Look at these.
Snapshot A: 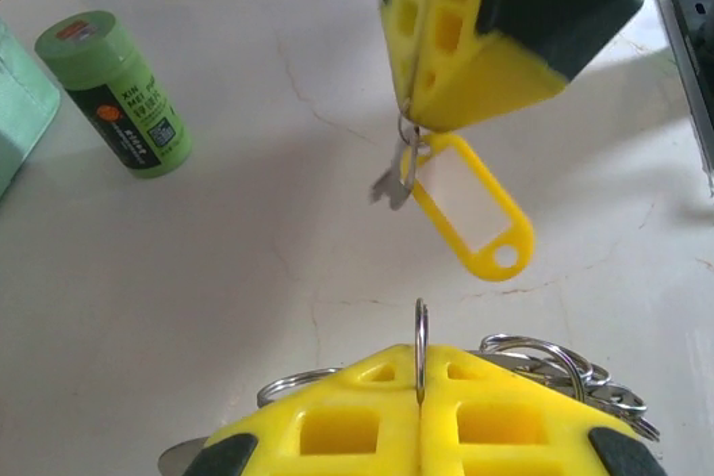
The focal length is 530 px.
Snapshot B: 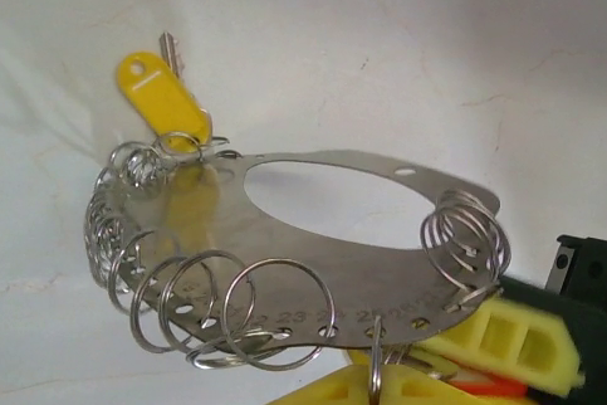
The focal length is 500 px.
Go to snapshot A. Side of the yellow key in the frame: right.
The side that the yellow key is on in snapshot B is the left.
